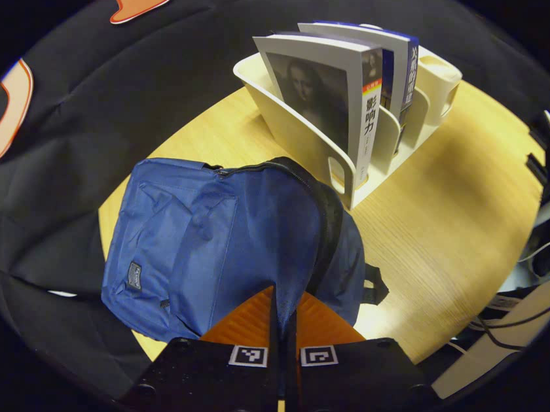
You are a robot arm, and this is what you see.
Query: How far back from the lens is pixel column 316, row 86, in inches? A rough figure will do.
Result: About 7 inches
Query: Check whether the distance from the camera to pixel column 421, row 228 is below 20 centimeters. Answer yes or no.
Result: No
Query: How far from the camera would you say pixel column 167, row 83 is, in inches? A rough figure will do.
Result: About 14 inches
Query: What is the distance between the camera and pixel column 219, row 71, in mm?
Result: About 406 millimeters
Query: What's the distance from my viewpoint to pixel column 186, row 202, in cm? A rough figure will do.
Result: About 31 centimeters
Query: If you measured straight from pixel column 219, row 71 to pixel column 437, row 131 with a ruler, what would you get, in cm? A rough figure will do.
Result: About 51 centimeters
